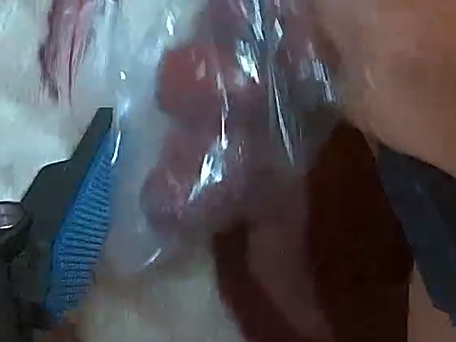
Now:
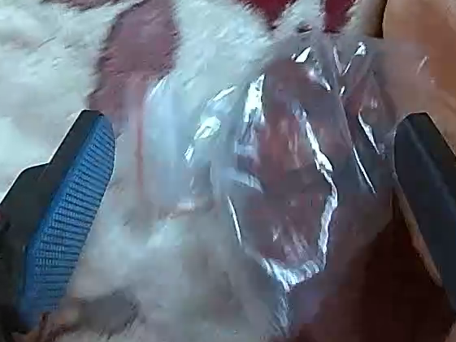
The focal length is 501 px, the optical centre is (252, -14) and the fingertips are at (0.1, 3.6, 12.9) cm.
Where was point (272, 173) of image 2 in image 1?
[213, 108]
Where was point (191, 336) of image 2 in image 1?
[140, 288]
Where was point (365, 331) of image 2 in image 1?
[315, 276]
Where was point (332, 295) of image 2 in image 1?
[278, 238]
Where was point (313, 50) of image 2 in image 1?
out of view
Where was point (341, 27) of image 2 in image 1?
out of view
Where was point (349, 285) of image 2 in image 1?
[294, 226]
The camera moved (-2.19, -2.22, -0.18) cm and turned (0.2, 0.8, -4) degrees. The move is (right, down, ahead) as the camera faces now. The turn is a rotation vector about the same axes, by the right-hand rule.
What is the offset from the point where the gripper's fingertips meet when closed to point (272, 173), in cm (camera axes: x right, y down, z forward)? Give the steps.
Same point in image 1: (213, 108)
Lens distortion: noticeable, but triangulation still works here
Corrected for the turn = (213, 108) rotated by (-0.2, -0.8, 4) degrees = (197, 107)
Parallax in x = 197 - 272 = -75 px
Pixels from centre = 197 - 252 = -55 px
Depth = (focal length * move right - pixels from centre * move ahead) / parallax = (501 * (-2.19) - (-55) * (-0.18)) / (-75) = (-1097.19 - 9.9) / (-75) = -1107.09 / (-75) = 14.8 cm
Right of the camera ~ 0.6 cm
Down from the camera ~ 5.8 cm
From the fingertips = (right, down, depth) - fingertips = (0.6, 5.8, 14.8) - (0.1, 3.6, 12.9) = (0.5, 2.2, 1.9) cm
Would the fingertips close on that exact spot? no
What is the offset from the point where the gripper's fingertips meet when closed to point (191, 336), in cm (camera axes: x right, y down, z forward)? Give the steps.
Same point in image 1: (140, 288)
Lens distortion: too large to triangulate
Depth ~ 12.4 cm
Right of the camera ~ -1.9 cm
Down from the camera ~ 10.6 cm
From the fingertips = (right, down, depth) - fingertips = (-1.9, 10.6, 12.4) - (0.1, 3.6, 12.9) = (-2.0, 7.0, -0.5) cm
Would the fingertips close on that exact spot? no
